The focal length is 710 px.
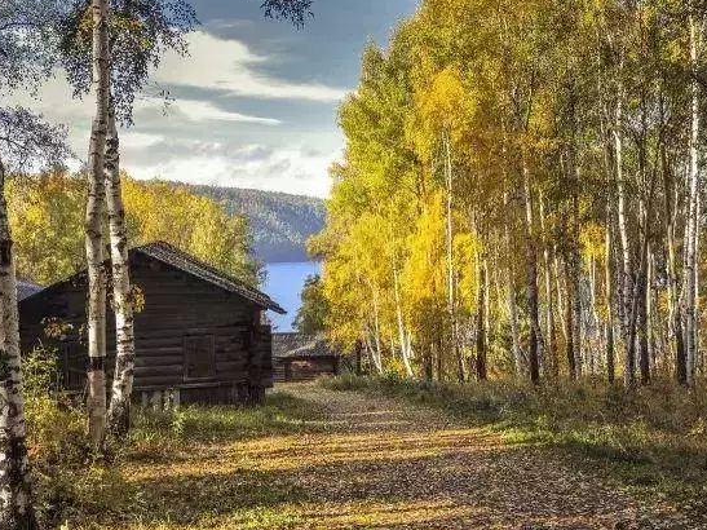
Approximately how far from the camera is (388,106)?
102ft

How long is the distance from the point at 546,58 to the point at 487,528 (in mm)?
16824

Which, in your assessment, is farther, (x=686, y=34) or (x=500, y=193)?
(x=500, y=193)

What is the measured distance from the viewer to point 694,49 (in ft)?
57.5

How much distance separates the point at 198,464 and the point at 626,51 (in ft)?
52.7

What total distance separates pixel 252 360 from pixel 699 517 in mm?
20083

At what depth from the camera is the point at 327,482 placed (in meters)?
12.0

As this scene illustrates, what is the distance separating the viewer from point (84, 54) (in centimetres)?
1609

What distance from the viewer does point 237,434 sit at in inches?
714

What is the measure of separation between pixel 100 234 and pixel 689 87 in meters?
14.3

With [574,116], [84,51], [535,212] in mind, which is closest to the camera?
[84,51]

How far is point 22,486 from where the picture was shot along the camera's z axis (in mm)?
7630

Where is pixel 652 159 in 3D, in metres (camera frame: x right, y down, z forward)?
(12.09, -4.26, 28.32)

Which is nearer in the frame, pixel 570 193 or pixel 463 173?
pixel 570 193

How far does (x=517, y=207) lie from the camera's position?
2698cm

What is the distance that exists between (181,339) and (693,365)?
17.2 m

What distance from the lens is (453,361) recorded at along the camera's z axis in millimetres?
40054

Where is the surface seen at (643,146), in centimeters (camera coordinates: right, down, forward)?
(829, -339, 2004)

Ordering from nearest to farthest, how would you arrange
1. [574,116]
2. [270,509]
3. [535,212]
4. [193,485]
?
[270,509] < [193,485] < [574,116] < [535,212]

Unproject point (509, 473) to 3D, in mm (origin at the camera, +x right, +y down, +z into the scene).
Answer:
(2675, 3570, 12017)

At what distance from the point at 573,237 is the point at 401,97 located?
9786 mm

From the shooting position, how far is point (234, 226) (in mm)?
64156

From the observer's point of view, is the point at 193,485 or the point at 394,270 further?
the point at 394,270
